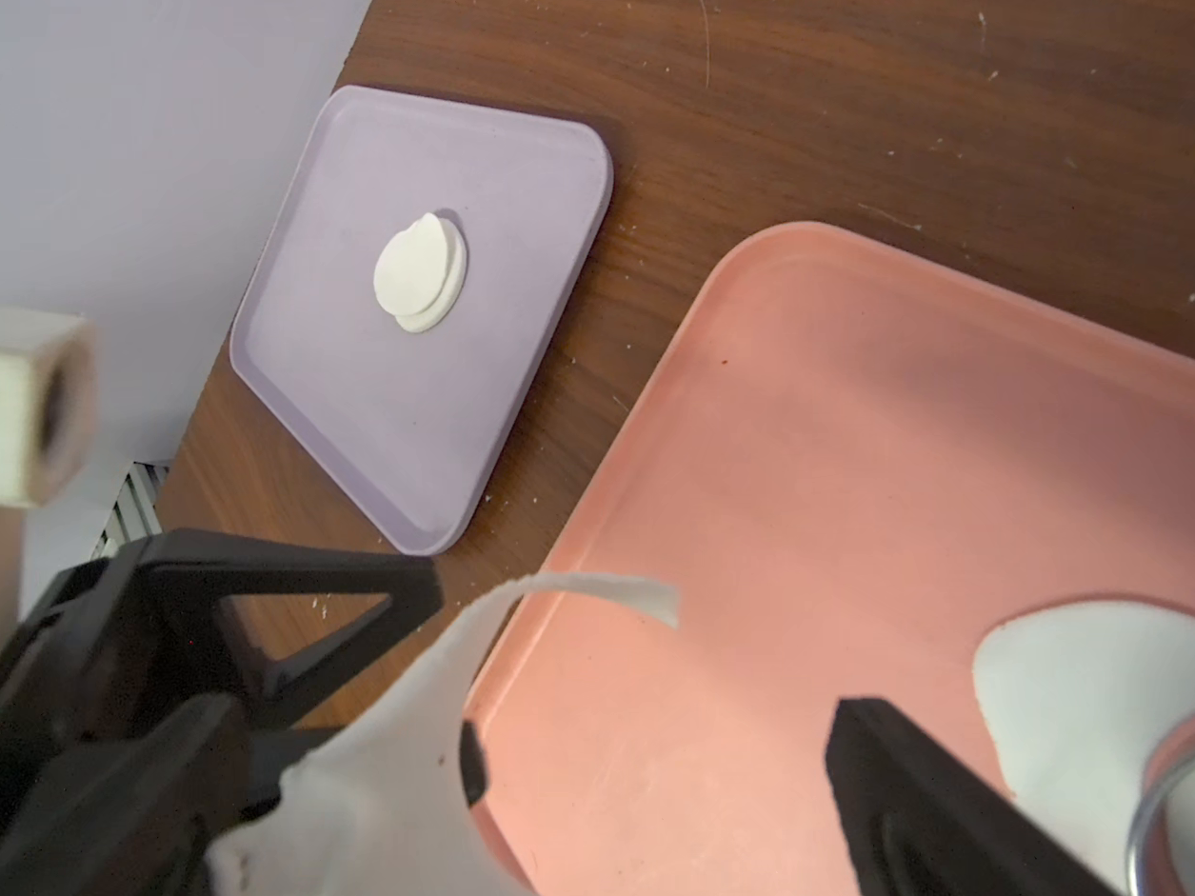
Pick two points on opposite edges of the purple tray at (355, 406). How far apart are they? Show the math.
Real span ~ 23.4 cm
Edge pixels: (328, 474), (486, 108)
Span in pixels = sqrt((486 - 328)**2 + (474 - 108)**2) = 399 px
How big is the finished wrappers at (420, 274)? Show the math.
Real span ~ 6.5 cm
Edge pixels: (385, 310), (461, 234)
Span in pixels = sqrt((461 - 385)**2 + (310 - 234)**2) = 107 px
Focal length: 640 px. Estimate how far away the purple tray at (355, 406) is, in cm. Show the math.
Depth = focal length * real span / span in pixels = 640 * 23.4 / 399 = 37.5 cm
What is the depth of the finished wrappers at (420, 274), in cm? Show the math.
Depth = focal length * real span / span in pixels = 640 * 6.5 / 107 = 38.9 cm
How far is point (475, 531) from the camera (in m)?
0.319
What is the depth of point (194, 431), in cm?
53.8
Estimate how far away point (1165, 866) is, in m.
0.154
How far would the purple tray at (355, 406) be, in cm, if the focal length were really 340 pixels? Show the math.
Depth = focal length * real span / span in pixels = 340 * 23.4 / 399 = 19.9 cm
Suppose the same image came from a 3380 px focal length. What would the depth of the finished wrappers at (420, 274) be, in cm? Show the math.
Depth = focal length * real span / span in pixels = 3380 * 6.5 / 107 = 205.3 cm
